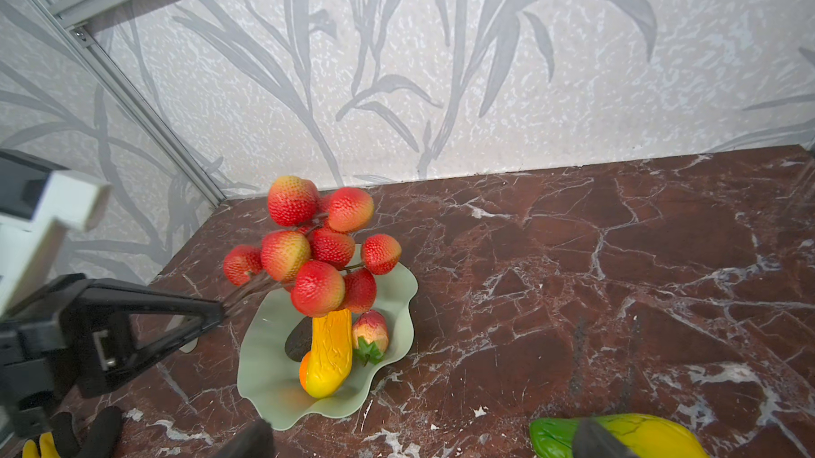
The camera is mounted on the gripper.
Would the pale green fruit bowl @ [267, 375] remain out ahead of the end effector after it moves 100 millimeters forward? yes
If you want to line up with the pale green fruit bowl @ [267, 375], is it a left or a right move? left
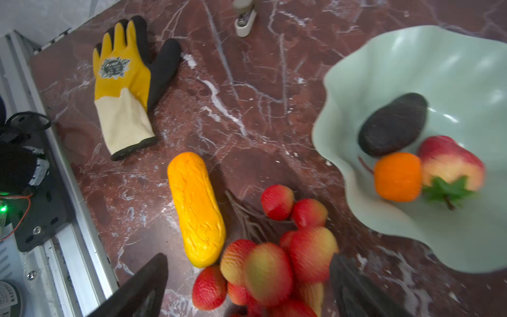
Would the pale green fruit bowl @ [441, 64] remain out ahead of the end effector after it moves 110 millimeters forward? yes
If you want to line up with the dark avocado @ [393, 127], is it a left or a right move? right
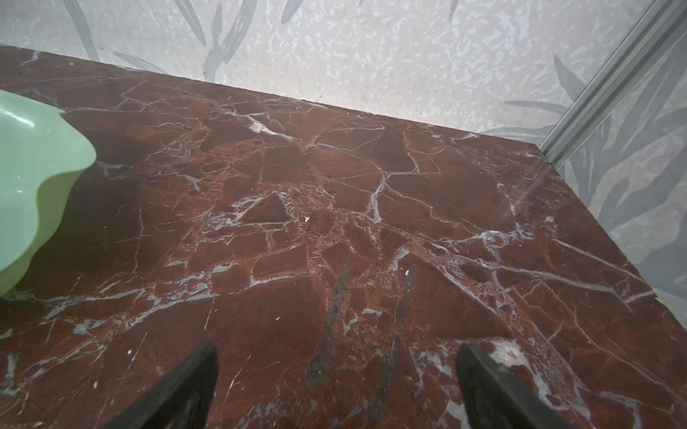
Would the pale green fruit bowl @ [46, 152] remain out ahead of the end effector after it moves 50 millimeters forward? yes
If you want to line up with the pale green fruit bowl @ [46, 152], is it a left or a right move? left
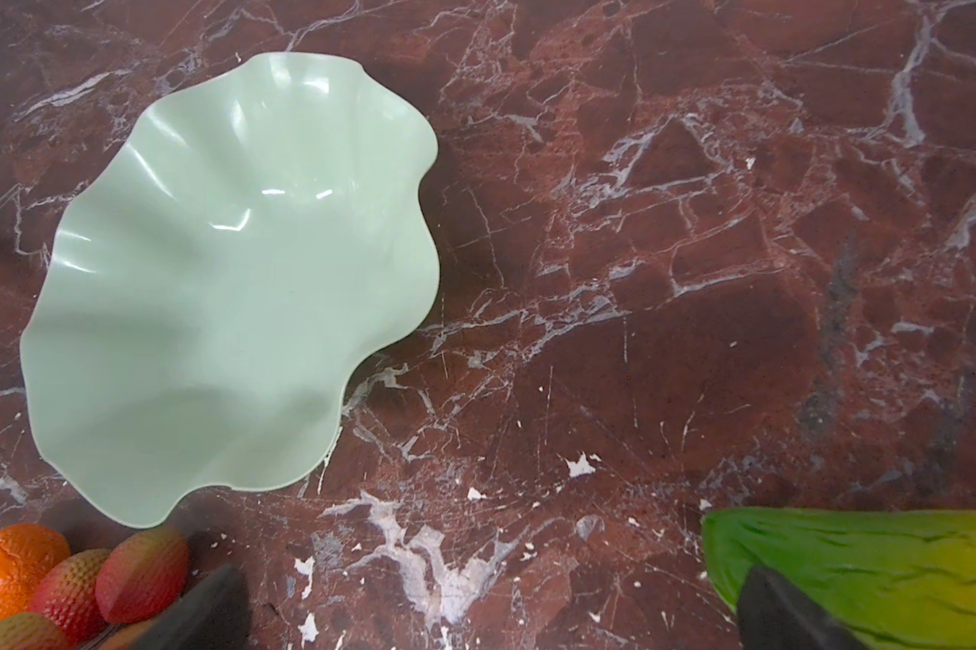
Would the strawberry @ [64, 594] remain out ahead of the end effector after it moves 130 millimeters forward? no
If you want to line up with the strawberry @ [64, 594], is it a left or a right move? left
